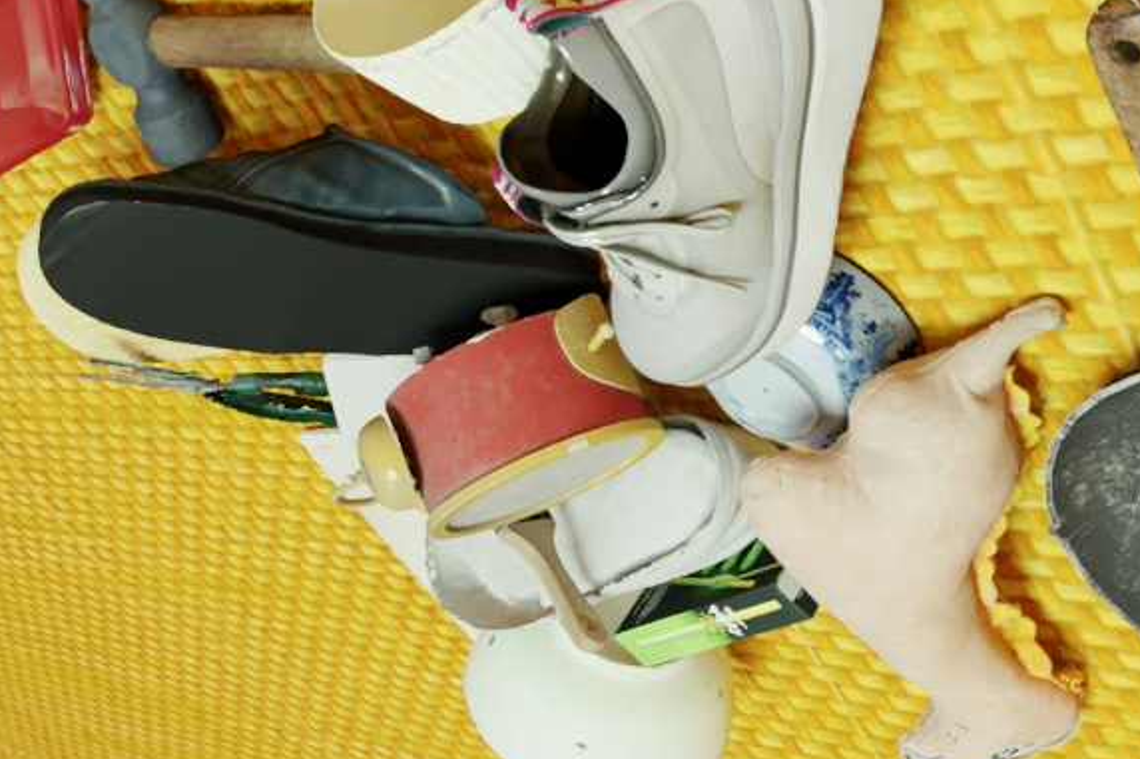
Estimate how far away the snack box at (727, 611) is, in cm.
91.0
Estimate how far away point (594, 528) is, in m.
0.91
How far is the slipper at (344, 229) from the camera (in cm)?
83.1
